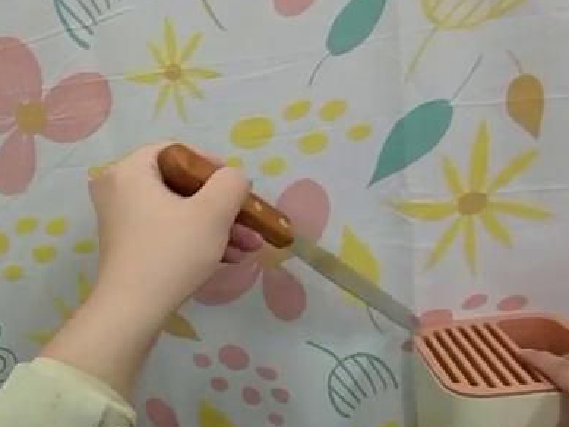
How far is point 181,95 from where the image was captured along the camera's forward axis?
1.908ft

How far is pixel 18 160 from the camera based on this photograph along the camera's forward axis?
59.8cm

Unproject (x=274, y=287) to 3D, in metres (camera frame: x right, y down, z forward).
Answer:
(-0.009, 0.077, 0.662)

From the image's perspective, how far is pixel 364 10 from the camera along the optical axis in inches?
23.28

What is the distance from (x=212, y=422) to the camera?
0.714m

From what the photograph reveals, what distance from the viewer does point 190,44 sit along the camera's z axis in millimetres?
573

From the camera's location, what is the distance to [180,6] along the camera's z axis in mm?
562

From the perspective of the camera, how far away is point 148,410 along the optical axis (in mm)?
699

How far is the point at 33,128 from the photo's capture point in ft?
1.949

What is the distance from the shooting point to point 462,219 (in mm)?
660
